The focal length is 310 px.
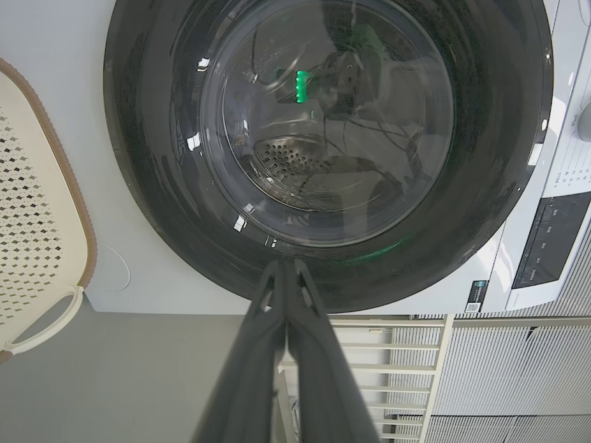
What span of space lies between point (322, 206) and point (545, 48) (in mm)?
275

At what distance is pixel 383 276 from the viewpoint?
38.8cm

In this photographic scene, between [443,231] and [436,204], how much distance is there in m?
0.033

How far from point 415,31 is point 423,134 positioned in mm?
108

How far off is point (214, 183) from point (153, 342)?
567 mm

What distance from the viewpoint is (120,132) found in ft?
1.089

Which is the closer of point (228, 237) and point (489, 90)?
point (489, 90)

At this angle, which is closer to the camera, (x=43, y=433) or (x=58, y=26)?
(x=58, y=26)

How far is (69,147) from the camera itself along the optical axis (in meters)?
0.387

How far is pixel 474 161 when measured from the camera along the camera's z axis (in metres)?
0.325

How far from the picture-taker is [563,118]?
12.58 inches

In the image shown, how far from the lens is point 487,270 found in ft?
1.371

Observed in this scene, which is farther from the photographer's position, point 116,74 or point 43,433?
point 43,433

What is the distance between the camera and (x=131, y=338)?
0.676 meters

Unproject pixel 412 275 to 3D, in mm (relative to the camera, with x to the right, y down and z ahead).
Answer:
(144, 67, 379)

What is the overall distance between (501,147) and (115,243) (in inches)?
20.31

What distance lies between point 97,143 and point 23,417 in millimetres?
406

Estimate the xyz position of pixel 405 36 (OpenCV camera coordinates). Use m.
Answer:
(0.113, -0.190, 0.308)

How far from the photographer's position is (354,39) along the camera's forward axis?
329 millimetres

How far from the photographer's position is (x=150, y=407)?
0.732 metres

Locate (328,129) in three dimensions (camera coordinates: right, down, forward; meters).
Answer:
(0.041, -0.114, 0.378)
